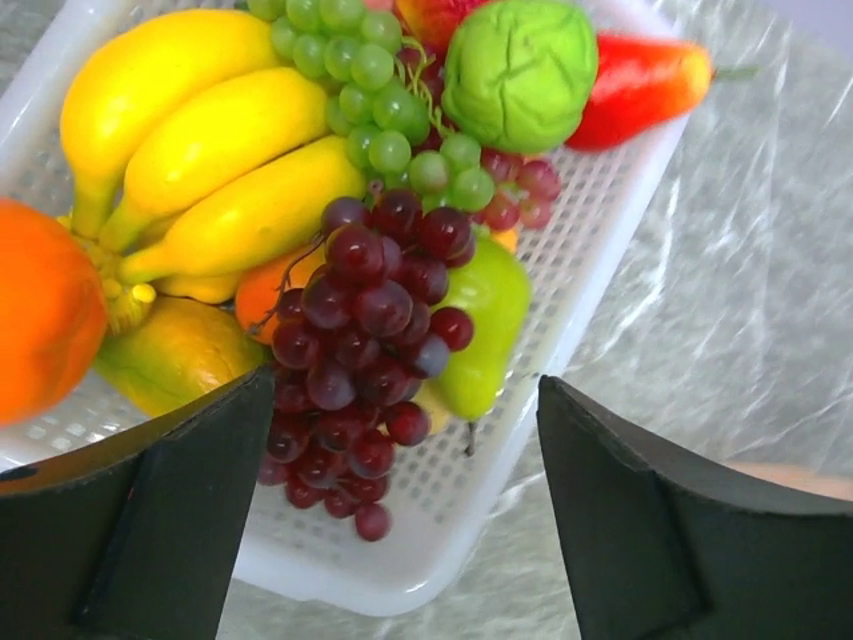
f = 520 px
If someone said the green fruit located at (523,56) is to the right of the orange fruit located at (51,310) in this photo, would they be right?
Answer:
Yes
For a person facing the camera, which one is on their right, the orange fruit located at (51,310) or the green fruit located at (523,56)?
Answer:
The orange fruit
